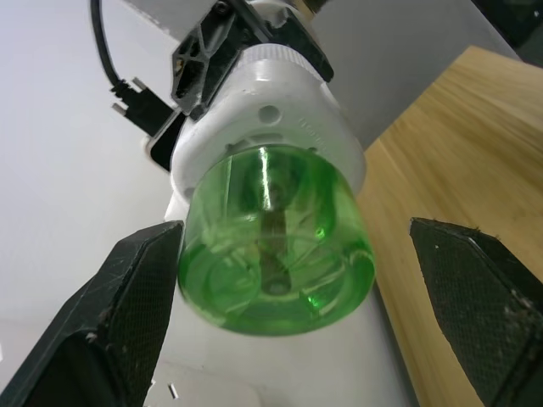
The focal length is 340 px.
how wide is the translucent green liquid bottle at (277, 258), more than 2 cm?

Yes

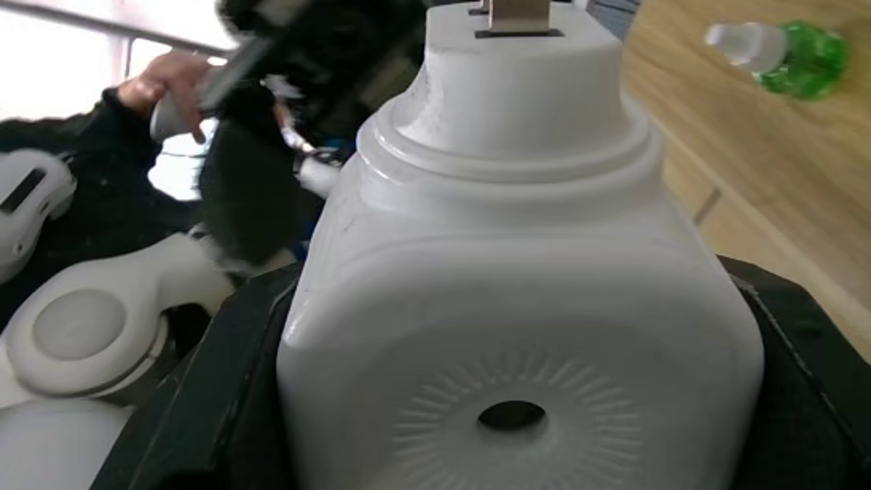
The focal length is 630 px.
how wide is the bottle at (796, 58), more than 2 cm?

Yes

